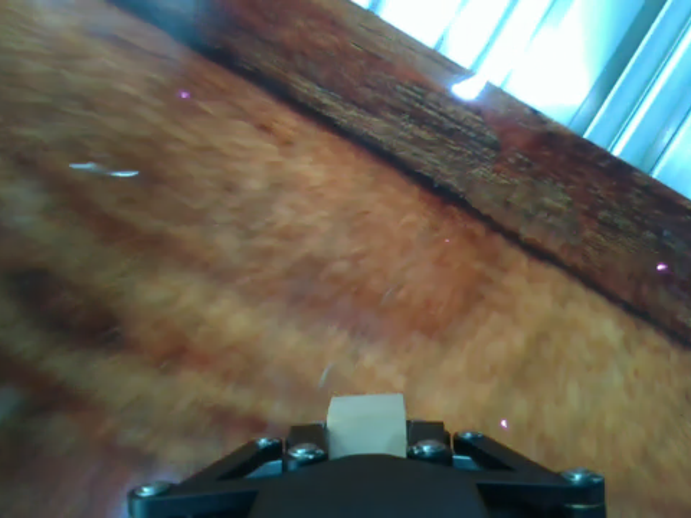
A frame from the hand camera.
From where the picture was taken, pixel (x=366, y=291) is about 34.1 cm away.
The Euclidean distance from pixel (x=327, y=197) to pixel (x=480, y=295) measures 9.5 cm.
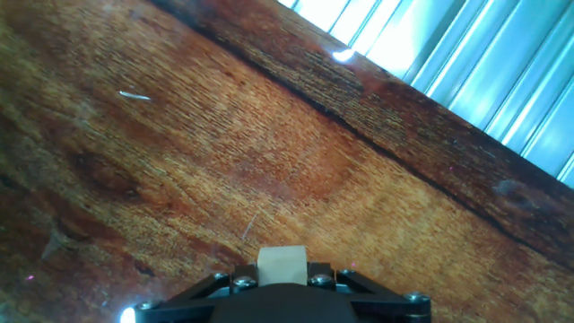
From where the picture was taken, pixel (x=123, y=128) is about 36.9 cm away.
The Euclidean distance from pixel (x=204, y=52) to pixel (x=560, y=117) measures 32.5 cm.
